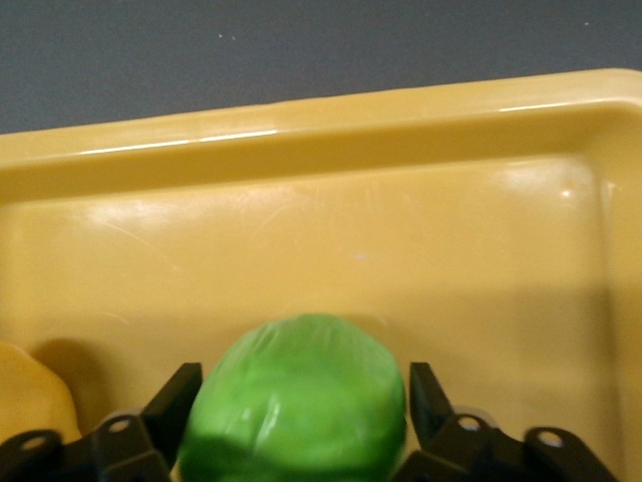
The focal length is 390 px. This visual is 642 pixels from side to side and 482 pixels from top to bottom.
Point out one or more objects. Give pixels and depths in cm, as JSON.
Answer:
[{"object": "green apple", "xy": [296, 401], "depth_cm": 10.8}]

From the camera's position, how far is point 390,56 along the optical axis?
0.559 ft

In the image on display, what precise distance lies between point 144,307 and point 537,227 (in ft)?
0.58

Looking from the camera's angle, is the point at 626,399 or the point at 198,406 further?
the point at 626,399

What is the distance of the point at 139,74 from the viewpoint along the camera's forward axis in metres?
0.18

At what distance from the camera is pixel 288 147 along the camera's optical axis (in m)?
0.15

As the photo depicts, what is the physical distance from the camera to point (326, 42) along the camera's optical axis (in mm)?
173

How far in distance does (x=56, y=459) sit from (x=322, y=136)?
12.8 centimetres

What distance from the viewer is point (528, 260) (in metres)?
0.17

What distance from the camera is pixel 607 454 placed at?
6.33 inches

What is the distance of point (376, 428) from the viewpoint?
0.361ft

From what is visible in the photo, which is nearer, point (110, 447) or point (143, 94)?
point (110, 447)

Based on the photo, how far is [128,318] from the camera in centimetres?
17.8

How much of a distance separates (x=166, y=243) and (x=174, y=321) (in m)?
0.04

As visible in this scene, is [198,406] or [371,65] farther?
[371,65]

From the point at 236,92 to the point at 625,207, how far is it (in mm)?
172

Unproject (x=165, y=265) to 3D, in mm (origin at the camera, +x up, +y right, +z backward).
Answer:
(-11, -73, -177)

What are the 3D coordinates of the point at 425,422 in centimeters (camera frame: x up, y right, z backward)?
(-5.7, 3.3, -12.3)
